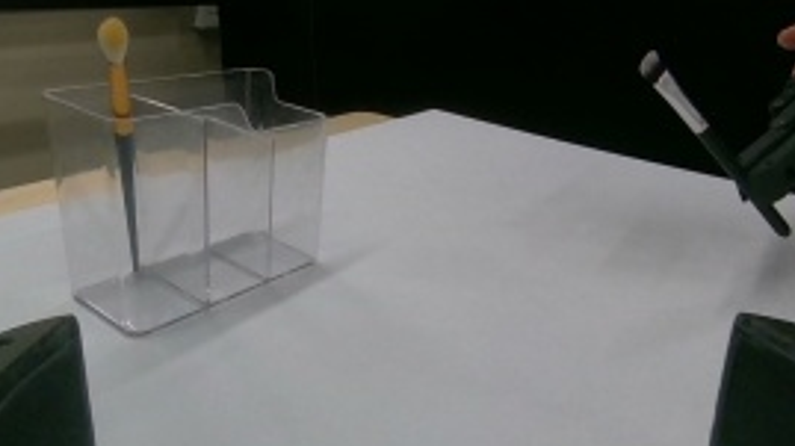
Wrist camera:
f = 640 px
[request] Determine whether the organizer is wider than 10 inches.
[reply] no
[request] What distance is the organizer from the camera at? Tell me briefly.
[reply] Depth: 11.6 inches.
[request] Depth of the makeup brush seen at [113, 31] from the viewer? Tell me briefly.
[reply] The depth is 8.5 inches.
